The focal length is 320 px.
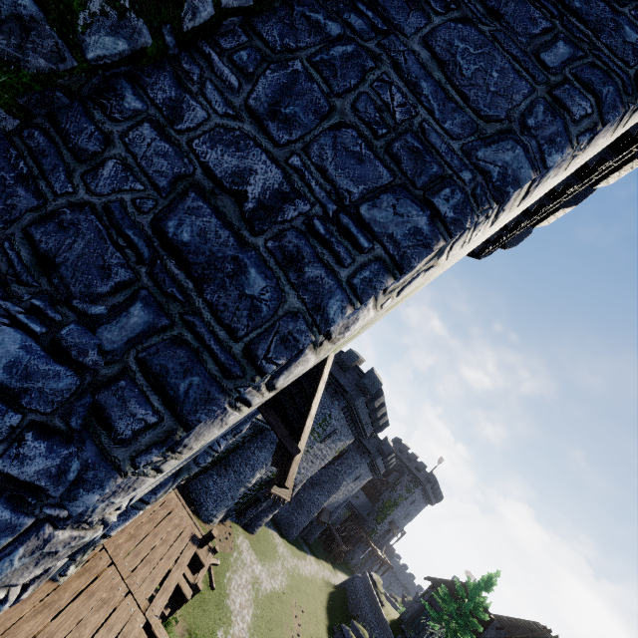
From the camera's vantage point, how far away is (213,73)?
2.93 metres

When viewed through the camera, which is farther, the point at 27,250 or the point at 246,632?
the point at 246,632

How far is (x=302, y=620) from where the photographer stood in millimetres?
27766

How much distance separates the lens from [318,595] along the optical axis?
35.6 meters

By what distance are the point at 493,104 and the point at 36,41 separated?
3.85m

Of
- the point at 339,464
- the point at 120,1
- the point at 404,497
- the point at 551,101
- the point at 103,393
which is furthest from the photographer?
the point at 404,497

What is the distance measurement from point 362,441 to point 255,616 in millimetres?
24173

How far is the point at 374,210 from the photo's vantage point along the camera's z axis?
2760 millimetres

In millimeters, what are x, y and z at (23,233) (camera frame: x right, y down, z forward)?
(-2273, -655, 2453)

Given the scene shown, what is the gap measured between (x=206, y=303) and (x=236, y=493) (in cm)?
2635

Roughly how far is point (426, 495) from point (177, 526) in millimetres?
69770

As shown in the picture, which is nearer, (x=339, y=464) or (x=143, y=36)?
(x=143, y=36)

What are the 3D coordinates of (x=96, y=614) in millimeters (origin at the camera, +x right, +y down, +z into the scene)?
(-3268, 4336, 4680)

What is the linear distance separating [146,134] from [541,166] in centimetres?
370

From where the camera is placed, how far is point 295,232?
2650 millimetres

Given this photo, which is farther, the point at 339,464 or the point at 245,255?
the point at 339,464

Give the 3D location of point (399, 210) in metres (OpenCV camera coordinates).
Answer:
(0.70, -0.94, 2.78)

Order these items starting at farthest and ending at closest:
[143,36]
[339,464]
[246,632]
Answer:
1. [339,464]
2. [246,632]
3. [143,36]

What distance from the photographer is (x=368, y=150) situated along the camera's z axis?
2893 millimetres

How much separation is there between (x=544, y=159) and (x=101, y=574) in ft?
27.7

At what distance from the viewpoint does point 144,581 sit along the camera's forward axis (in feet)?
19.2

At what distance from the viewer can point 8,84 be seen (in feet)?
7.86

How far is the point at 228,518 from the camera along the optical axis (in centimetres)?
2658
